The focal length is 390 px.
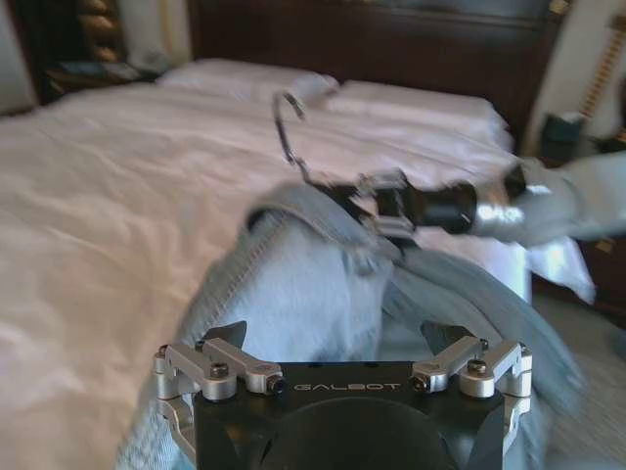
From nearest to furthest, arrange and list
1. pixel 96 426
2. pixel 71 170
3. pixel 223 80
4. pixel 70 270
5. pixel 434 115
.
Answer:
1. pixel 96 426
2. pixel 70 270
3. pixel 71 170
4. pixel 434 115
5. pixel 223 80

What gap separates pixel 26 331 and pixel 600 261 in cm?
180.3

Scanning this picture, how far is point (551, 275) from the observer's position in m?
1.080

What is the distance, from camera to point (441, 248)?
33.86 inches

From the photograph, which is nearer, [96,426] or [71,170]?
[96,426]

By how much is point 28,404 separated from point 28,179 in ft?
2.394

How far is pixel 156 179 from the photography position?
1032 millimetres

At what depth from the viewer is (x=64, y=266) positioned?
0.689 meters

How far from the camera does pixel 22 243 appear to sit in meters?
0.740

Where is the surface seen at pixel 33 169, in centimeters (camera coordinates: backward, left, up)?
(-104.6, 76.5, 19.1)

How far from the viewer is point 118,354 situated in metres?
0.549

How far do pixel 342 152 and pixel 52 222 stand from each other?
0.767 metres

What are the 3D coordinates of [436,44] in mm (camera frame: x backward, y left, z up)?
(-1760, -563, 896)

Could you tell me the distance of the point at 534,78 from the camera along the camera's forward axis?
1.667 meters

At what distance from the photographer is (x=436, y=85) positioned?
183.7 centimetres

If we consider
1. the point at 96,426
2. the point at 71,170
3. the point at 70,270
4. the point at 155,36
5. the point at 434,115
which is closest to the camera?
the point at 96,426

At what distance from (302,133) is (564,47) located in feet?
3.975

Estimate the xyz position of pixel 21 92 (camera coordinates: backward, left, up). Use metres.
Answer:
(-3.101, 2.368, 1.191)

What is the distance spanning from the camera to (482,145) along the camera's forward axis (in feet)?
4.360

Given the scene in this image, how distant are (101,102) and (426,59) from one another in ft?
4.712

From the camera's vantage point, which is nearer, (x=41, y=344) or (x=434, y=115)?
(x=41, y=344)

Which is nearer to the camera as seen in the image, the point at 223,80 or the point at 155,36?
the point at 223,80

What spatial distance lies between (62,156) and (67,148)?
0.242ft
